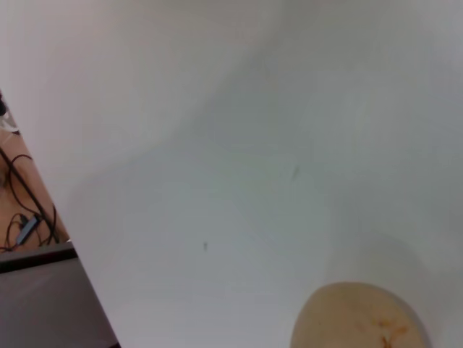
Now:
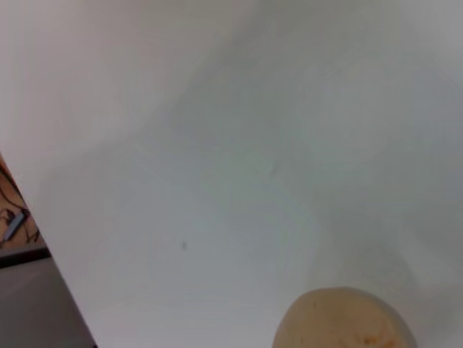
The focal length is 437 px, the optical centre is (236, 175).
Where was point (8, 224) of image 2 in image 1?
[21, 228]
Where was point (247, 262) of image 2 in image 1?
[265, 265]
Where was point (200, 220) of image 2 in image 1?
[221, 224]
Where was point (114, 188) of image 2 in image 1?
[139, 193]
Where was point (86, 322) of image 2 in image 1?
[109, 321]
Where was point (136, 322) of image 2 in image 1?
[157, 322]
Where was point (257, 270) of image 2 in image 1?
[275, 273]
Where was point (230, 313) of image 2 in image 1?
[248, 314]
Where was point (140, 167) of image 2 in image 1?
[165, 174]
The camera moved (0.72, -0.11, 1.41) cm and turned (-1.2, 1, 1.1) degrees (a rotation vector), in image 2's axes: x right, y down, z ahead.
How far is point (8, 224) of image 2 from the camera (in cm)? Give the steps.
Match in image 1: (21, 228)
Lens distortion: small
With the camera's turn undone = (21, 228) rotated by (1.2, -1, -1.1) degrees = (13, 223)
Disparity in x = 13 − 8 = 5 px, too small to triangulate
Depth by eye ≈ 125.5 cm
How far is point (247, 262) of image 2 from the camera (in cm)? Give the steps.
Match in image 1: (265, 265)
Lens distortion: small
With the camera's turn undone = (265, 265) rotated by (1.2, -1, -1.1) degrees = (259, 255)
Disparity in x = 259 − 247 = 12 px
Pixels from centre = 259 − 236 = 23 px
Depth = (focal length × move right − pixels from centre × move ahead) ÷ disparity = (437 × 0.72 − 23 × 1.41) ÷ 12 = (314.64 − 32.43) ÷ 12 = 282.21 ÷ 12 = 23.5 cm
